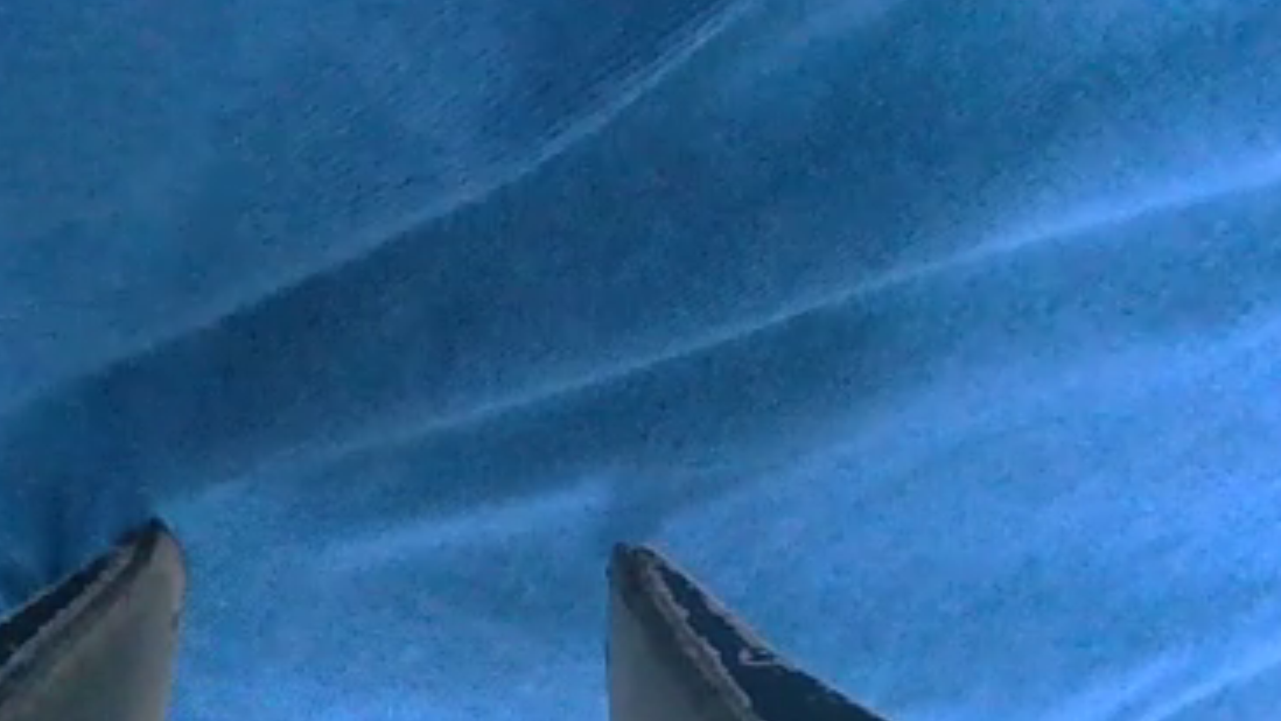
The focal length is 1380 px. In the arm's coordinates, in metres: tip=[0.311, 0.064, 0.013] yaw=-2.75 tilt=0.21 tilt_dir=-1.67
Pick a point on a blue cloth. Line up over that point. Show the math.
Blue cloth: at (859, 85)
Where the gripper would land: (384, 570)
Error right in the image ≈ 0.043 m
Error up in the image ≈ 0.054 m
Image right, in the arm's axes = (cos(yaw), sin(yaw)) = (cos(-2.75), sin(-2.75)) = (-0.924, -0.382)
Image up, in the arm's axes = (-sin(yaw), cos(yaw)) = (0.382, -0.924)
Move = error right * image right + error up * image up = 0.043 * (-0.924, -0.382) + 0.054 * (0.382, -0.924) = (-0.019, -0.066) m
Target = tip + move = (0.311, 0.064) + (-0.019, -0.066) = (0.292, -0.002) m
Distance to move = sqrt((-0.019)^2 + (-0.066)^2) = 0.069 m
Lined up before moving (within 0.02 m)? 0.069 >= 0.02, so no
